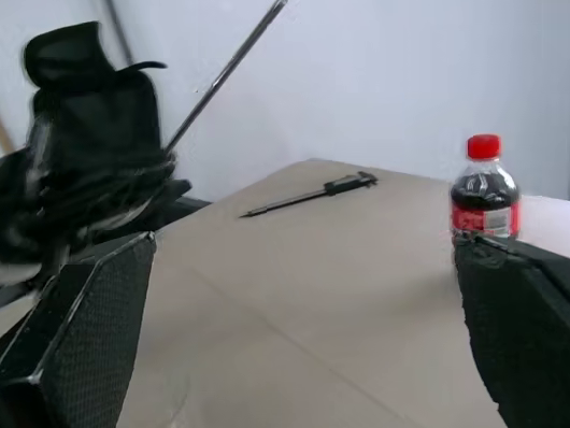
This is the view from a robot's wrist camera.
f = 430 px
Prompt: Estimate how far from the lens point [109, 384] is. In cm, please. Round it. Reply in plain English.
Response: Around 7 cm.

Prompt: I want to know how far point [535, 342] is from the camera. In cm, please. Round it. Reply in plain English.
Response: Approximately 7 cm.

Prompt: In this photo, does point [246, 297] lie less than 60 cm from the point the shot was taken from?
Response: Yes.

Prompt: Estimate the camera's range to point [473, 198]. In cm, please. Round it. Reply in plain English.
Response: 39 cm or so.

Prompt: Camera distance of point [219, 297] (cm)? Round it. Reply in plain English.
Response: I'd say 50 cm.

